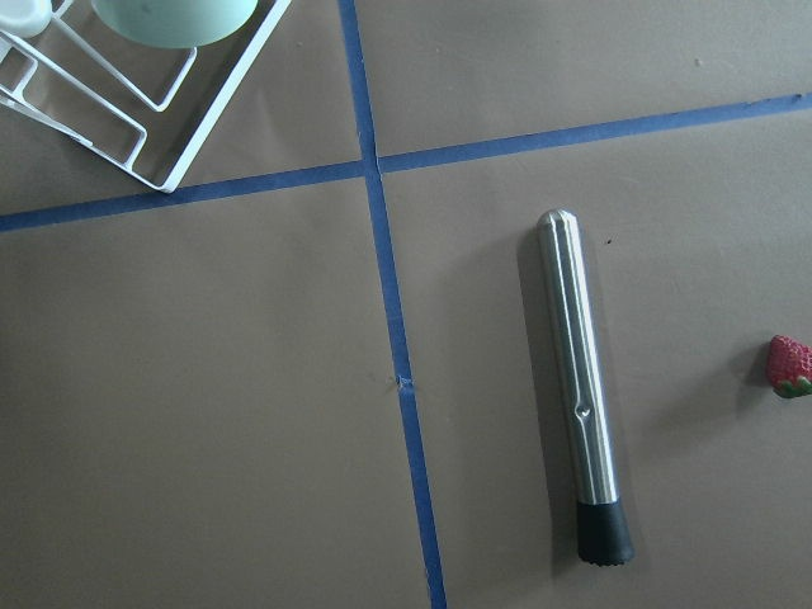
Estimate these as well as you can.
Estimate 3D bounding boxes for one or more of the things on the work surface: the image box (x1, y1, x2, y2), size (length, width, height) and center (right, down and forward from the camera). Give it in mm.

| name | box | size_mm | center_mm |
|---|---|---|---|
| metal muddler | [538, 209, 634, 566] | [205, 28, 23] | [103, 47, 348] |

